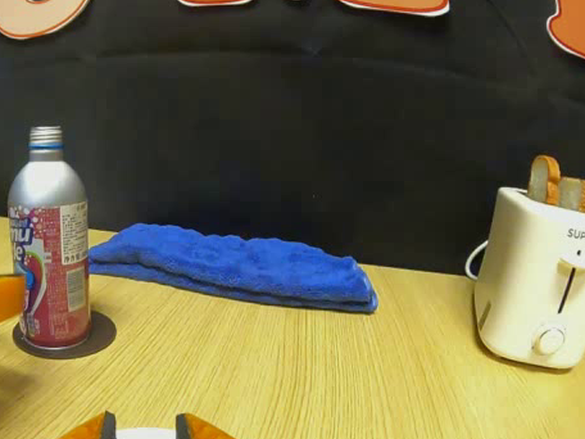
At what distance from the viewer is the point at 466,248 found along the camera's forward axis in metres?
0.542

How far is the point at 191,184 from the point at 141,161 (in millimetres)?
87

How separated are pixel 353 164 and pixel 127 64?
35.2cm

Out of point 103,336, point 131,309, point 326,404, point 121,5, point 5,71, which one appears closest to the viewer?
point 326,404

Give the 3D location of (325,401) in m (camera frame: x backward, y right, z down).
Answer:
(-0.269, 0.033, 0.143)

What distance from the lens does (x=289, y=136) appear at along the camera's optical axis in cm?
52.4

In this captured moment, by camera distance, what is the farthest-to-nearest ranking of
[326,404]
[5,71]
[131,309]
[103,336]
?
[5,71] → [131,309] → [103,336] → [326,404]

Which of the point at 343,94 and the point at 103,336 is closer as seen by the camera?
the point at 103,336

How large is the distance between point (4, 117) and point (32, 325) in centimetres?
53.2

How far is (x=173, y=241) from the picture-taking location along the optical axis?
1.654 feet

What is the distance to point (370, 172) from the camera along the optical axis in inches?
20.64

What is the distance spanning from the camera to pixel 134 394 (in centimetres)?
23.8

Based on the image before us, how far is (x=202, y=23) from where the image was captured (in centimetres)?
48.9

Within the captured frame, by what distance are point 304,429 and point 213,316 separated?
0.585 feet

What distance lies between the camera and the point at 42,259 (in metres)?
0.247

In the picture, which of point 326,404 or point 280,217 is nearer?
point 326,404

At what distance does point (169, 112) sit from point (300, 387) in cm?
43.7

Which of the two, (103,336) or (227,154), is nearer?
(103,336)

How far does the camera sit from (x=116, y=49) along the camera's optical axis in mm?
516

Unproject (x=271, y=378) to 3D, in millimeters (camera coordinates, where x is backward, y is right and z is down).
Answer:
(-289, -9, 133)

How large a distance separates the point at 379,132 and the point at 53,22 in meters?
0.536

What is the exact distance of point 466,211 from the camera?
0.521 metres

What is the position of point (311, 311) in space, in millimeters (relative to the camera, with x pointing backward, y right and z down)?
(-421, 23, 106)
